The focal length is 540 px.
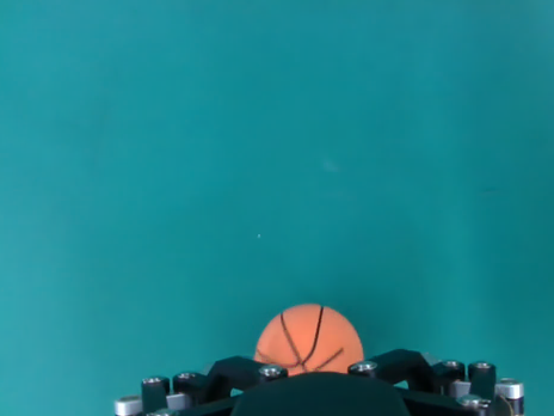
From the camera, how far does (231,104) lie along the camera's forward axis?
0.338 meters

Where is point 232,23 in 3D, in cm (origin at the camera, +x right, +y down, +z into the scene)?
(-2.7, -11.4, 34.1)

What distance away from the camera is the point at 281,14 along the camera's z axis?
1.107 feet

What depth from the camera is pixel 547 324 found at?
30.9 cm

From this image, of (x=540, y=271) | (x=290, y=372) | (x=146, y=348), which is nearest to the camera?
(x=290, y=372)

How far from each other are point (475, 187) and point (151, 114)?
0.669ft

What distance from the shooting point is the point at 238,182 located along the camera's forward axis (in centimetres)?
33.4

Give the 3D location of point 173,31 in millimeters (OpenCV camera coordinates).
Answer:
(-64, -109, 344)

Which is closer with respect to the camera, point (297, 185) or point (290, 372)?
point (290, 372)

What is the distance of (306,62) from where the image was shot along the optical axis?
0.334 m

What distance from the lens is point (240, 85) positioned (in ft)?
1.108

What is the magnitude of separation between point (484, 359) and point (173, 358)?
0.187 meters

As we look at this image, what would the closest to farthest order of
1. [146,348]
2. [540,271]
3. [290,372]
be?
[290,372]
[540,271]
[146,348]

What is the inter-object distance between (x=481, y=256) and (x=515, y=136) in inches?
2.96

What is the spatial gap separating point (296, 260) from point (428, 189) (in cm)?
9.1

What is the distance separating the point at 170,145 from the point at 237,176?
4.6 centimetres

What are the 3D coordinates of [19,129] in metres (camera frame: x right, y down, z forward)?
(-0.158, -0.048, 0.351)

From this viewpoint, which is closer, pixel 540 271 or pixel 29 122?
pixel 540 271

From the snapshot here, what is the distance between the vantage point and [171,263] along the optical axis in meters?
0.336

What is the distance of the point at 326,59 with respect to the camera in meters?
0.333

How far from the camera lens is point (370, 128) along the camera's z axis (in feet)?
1.073

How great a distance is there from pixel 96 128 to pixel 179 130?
0.170ft

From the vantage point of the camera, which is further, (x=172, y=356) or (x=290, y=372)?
(x=172, y=356)
